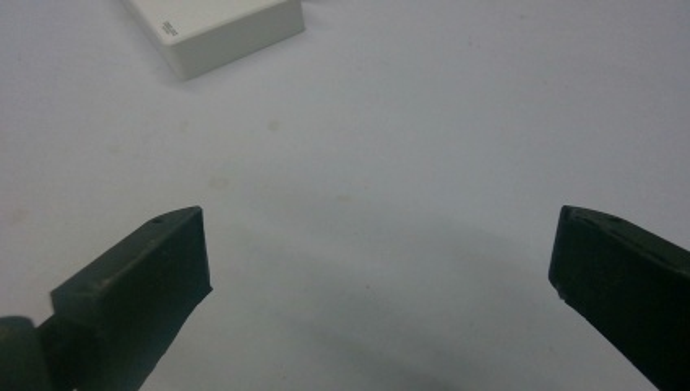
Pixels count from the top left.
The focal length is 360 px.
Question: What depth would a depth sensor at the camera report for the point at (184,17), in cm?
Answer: 20.0 cm

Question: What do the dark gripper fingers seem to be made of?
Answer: Black plastic or rubber

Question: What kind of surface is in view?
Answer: It is a plain, pale surface with a few faint stains.

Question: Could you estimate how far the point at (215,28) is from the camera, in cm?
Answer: 19.7 cm

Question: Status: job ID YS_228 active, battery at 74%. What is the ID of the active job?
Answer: The active job ID is YS_228.

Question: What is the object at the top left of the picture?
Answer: A white box-like object

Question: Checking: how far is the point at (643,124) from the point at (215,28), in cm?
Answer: 23.8 cm

